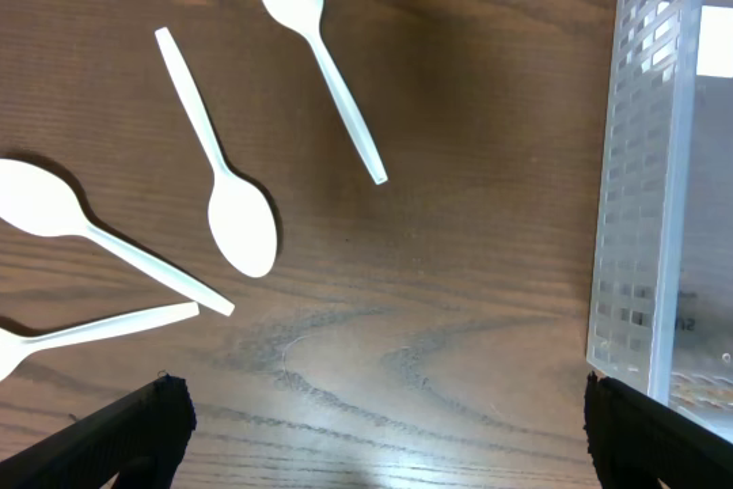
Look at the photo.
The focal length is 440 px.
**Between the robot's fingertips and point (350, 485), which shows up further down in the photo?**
Point (350, 485) is further down in the photo.

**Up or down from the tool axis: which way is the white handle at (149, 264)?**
Move the gripper down.

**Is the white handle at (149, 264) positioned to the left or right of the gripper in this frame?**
Confirmed: left.

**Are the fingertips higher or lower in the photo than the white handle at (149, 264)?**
The fingertips are lower in the photo.

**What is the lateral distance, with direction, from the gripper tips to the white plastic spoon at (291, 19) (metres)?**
About 0.06 m to the left, I think.

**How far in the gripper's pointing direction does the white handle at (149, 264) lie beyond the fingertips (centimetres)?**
17 cm in the pointing direction.

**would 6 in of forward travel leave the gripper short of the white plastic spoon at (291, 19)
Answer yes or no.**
Yes.

